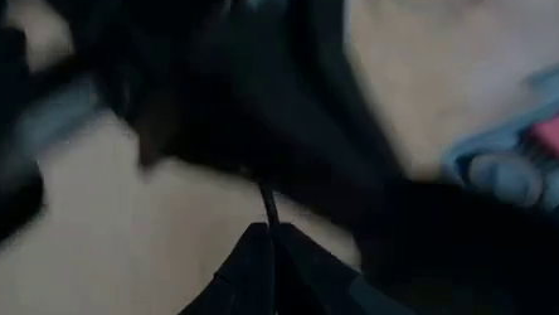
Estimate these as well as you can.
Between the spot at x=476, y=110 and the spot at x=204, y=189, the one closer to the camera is the spot at x=204, y=189.
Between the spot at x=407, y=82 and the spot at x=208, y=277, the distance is 20 cm.
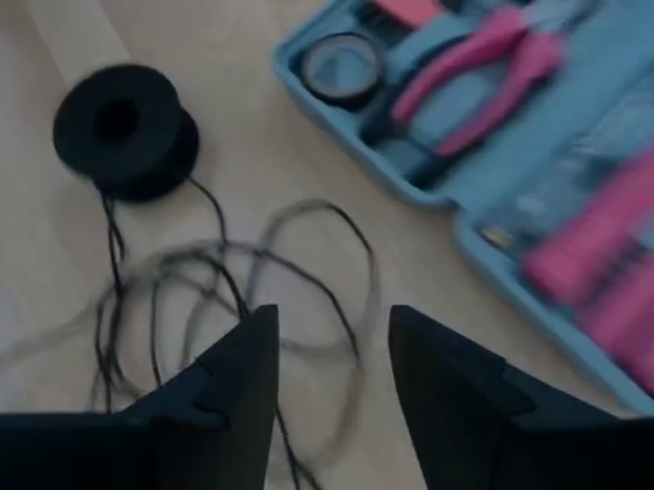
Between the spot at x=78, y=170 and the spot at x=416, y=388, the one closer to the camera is the spot at x=416, y=388.
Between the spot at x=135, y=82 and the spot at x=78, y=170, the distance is 5 cm.
